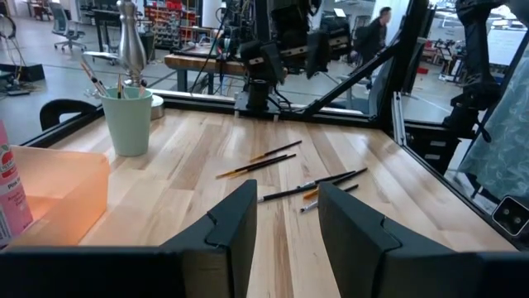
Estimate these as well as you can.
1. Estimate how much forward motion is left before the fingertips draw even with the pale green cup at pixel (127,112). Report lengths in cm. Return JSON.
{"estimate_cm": 33.5}
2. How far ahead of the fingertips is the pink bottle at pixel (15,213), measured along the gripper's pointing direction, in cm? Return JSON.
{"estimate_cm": 12.7}
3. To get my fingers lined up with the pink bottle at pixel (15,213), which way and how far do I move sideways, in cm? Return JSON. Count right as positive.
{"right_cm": -25.7}
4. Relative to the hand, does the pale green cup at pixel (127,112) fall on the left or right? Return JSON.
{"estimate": "left"}
